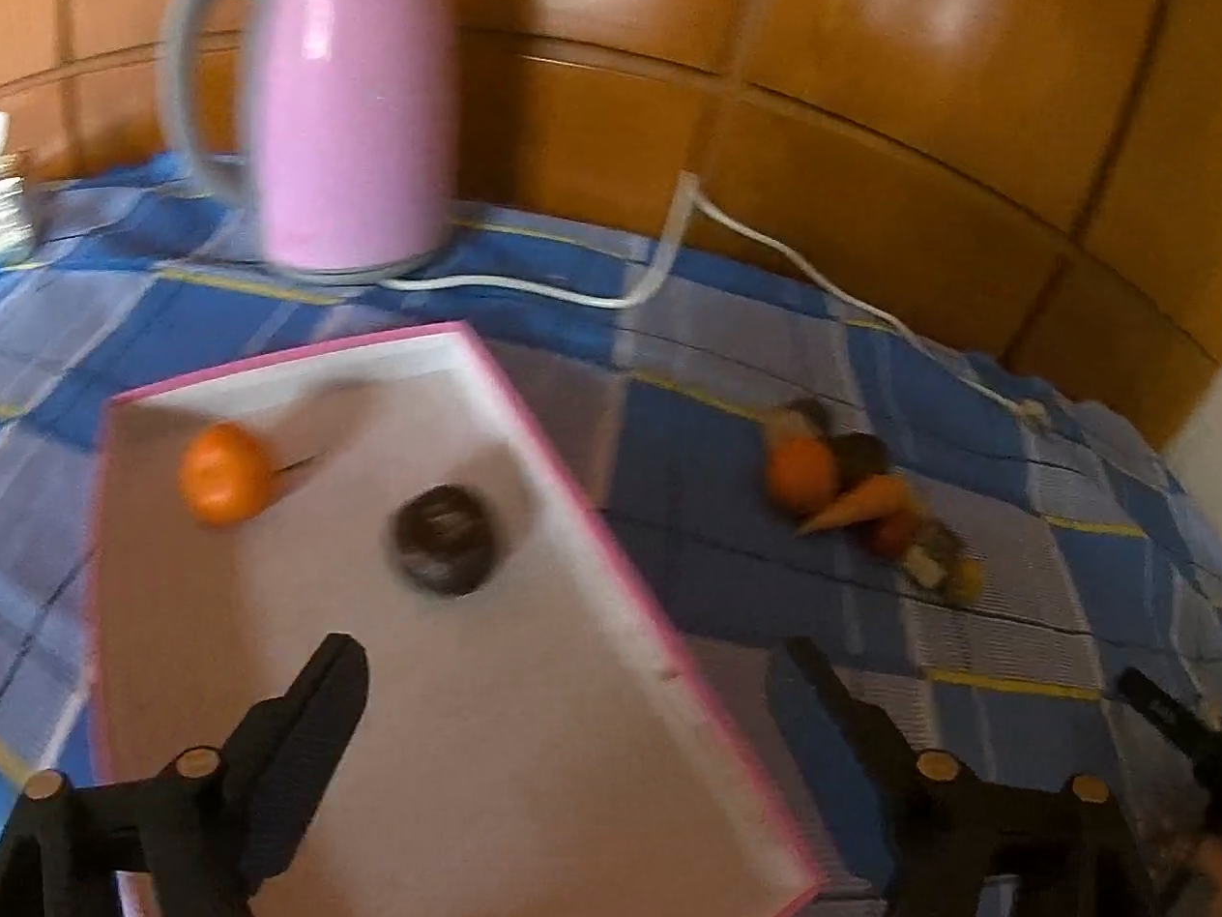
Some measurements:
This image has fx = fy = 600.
how wide would u say the dark round fruit near [444, 534] is
(Unit: inches)
Approx. 1.4 inches.
Between the pink kettle near [347, 93] and the blue checked cloth near [654, 381], how far is it in inches?
Approx. 9.6 inches.
Find the distance between the dark round fruit near [444, 534] and the camera. (Unit: inches)
Approx. 8.1 inches.
Do you think the carrot or the blue checked cloth is closer to the camera?
The carrot.
